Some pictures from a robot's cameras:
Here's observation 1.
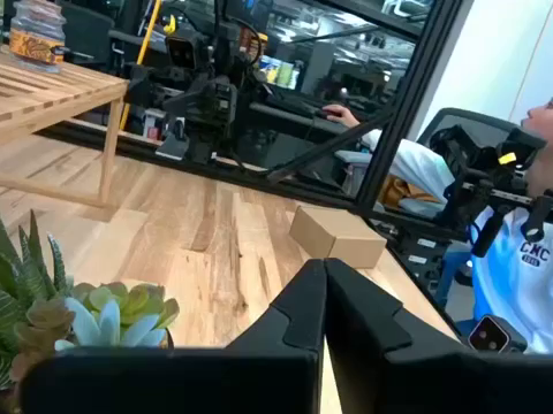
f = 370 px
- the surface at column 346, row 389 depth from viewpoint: 8 cm
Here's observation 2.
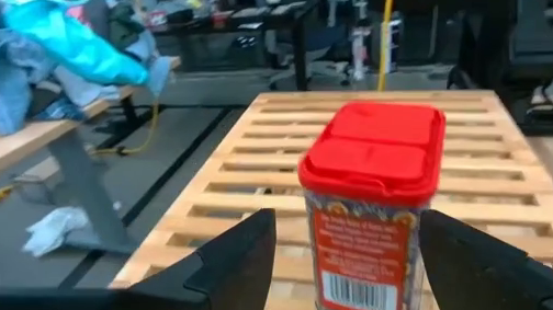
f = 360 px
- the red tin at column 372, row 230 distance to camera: 12 cm
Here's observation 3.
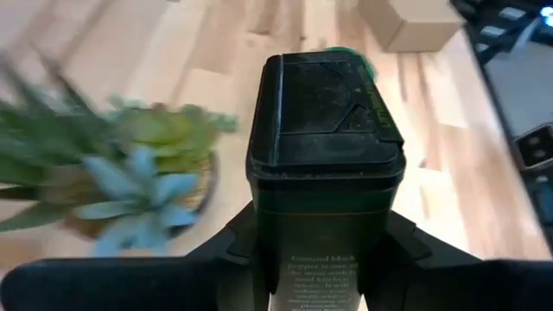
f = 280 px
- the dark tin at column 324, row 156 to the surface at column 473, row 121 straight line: 43 cm
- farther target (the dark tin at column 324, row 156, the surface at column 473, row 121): The surface at column 473, row 121
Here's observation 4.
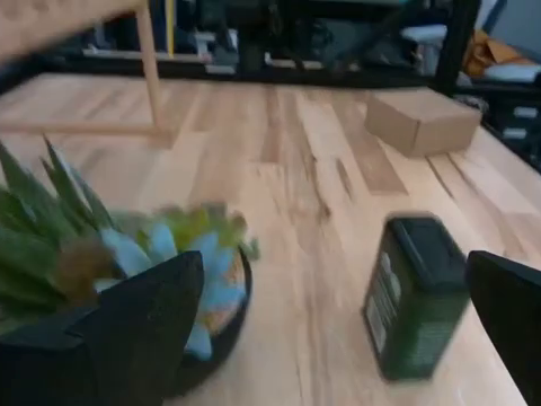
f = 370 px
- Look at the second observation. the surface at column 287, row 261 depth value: 20 cm
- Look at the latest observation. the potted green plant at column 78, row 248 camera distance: 14 cm
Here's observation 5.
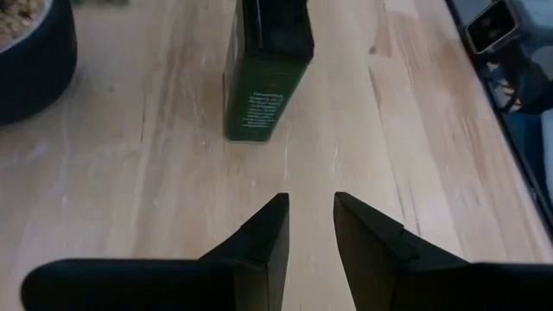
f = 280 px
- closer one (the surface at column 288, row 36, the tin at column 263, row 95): The surface at column 288, row 36
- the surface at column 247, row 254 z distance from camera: 6 cm
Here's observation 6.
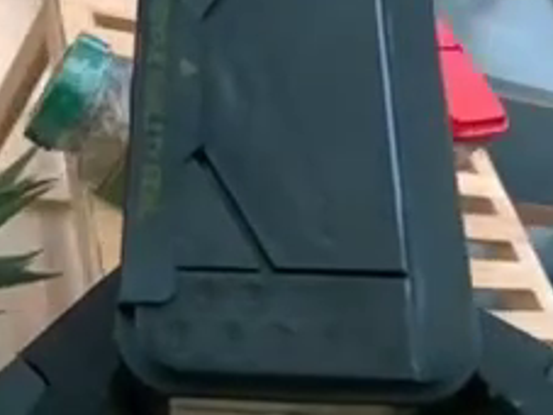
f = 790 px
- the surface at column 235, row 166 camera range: 7 cm
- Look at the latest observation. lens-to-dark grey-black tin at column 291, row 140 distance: 7 cm
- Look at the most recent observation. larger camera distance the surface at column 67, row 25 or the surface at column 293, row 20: The surface at column 67, row 25
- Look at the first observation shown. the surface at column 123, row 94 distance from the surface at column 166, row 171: 26 cm
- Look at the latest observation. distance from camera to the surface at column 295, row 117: 8 cm
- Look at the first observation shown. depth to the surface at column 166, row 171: 71 cm
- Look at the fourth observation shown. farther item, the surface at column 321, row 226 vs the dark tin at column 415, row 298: The surface at column 321, row 226
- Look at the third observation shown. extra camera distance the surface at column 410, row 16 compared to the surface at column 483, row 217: 6 cm
